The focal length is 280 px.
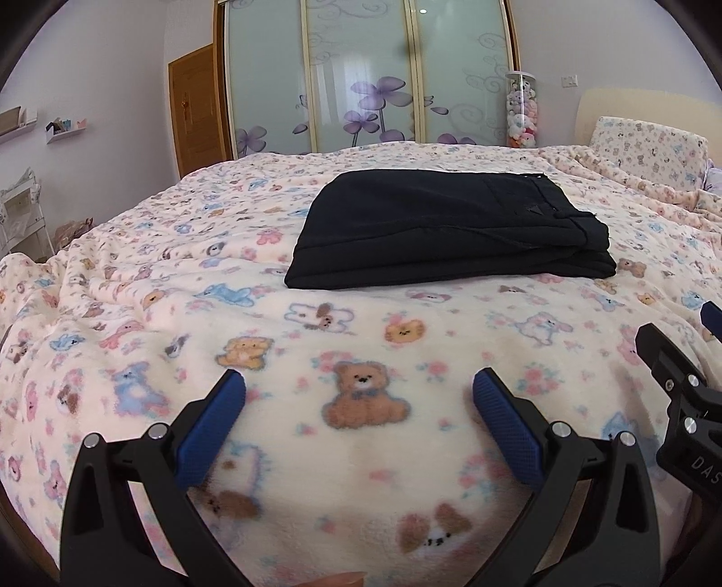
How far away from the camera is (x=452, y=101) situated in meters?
1.772

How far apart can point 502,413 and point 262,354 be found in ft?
0.380

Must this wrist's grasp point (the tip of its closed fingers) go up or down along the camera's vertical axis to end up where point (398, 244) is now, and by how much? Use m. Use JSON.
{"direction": "up", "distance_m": 0.073}

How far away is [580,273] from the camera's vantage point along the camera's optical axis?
0.668 ft

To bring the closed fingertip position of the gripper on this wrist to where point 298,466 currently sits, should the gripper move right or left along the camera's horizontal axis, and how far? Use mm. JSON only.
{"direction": "left", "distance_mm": 22}

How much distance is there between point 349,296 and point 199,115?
11.303ft

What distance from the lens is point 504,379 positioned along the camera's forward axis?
0.366ft

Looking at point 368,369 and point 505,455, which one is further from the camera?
point 368,369

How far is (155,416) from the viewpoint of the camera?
0.087 m

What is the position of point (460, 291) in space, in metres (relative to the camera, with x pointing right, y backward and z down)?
(0.073, -0.194, -0.002)

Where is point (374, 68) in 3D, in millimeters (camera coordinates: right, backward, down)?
(111, -1666, -1791)

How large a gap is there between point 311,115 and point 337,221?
2.198m

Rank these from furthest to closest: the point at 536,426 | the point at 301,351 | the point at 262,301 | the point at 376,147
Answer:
the point at 376,147 → the point at 262,301 → the point at 301,351 → the point at 536,426

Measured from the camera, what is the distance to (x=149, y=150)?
209.1cm

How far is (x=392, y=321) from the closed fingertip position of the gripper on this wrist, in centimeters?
4.3

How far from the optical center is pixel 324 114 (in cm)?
191.0

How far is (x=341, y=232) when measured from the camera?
0.802 feet

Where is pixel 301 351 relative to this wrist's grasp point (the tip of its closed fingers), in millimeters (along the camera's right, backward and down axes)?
(-30, -9, -5)

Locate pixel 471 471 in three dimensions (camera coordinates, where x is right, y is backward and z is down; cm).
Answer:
(3.9, -7.7, 6.2)

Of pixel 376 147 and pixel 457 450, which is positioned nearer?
pixel 457 450

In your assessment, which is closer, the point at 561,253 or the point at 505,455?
the point at 505,455

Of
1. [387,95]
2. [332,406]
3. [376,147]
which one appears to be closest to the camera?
[332,406]

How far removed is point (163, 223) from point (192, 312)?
435 millimetres

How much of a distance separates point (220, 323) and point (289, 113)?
236.8 cm

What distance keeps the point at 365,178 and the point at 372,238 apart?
0.129m

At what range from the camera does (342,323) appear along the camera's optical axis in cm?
17.0

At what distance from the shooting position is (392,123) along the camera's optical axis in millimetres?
1926
